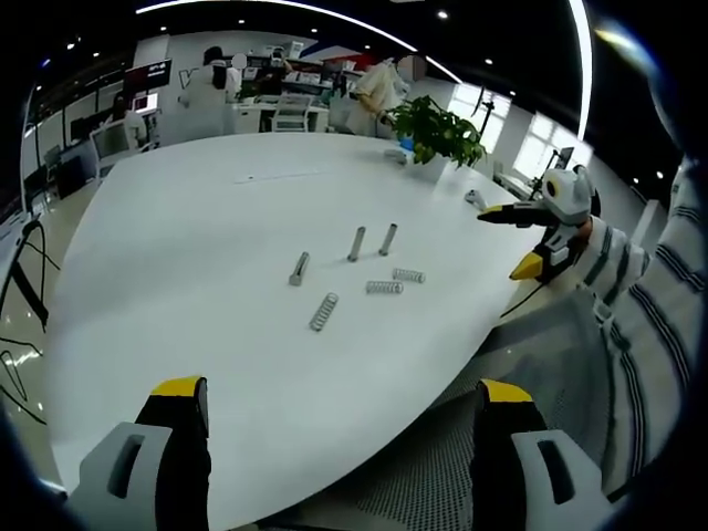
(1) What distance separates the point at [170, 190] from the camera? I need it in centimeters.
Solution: 41.5 cm, roughly.
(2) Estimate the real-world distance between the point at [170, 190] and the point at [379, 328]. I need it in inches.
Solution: approx 21.8 in
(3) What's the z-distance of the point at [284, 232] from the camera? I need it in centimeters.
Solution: Depth: 38.3 cm.
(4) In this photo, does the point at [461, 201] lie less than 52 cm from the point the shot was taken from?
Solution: no
